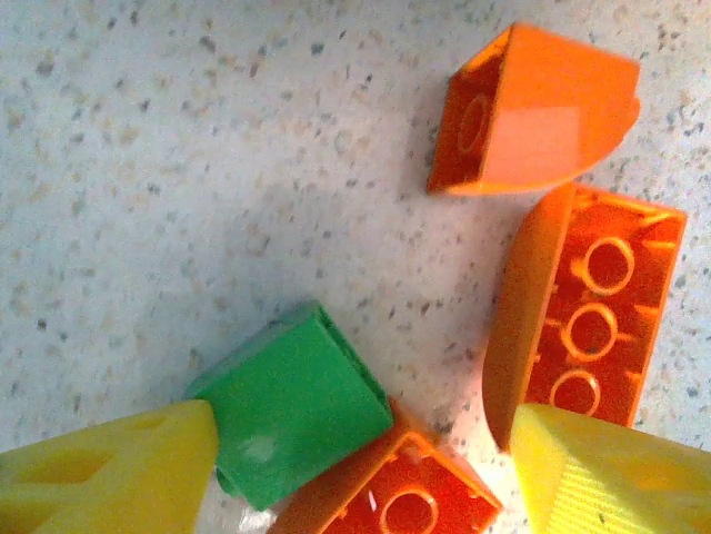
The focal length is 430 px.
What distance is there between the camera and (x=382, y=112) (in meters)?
0.109

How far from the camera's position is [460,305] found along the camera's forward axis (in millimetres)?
117

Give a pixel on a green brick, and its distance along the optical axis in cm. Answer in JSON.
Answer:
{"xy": [291, 404], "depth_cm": 9.5}

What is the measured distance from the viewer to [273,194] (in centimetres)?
10.6

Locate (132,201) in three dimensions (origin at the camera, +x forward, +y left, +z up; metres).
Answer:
(0.101, 0.052, 0.015)

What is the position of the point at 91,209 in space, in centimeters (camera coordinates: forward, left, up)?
(10.0, 6.1, 1.3)

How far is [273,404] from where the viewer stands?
95mm

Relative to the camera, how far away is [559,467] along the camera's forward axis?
72mm

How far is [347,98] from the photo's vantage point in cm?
10.7

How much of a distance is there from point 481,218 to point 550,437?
5.9 cm

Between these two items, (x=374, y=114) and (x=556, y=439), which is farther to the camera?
(x=374, y=114)

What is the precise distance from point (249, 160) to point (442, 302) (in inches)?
2.42

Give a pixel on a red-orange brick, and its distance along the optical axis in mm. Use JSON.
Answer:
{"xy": [391, 504], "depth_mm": 100}

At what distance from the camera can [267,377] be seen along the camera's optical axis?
0.307 ft

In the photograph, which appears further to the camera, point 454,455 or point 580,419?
point 454,455

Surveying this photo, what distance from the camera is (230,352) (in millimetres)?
108
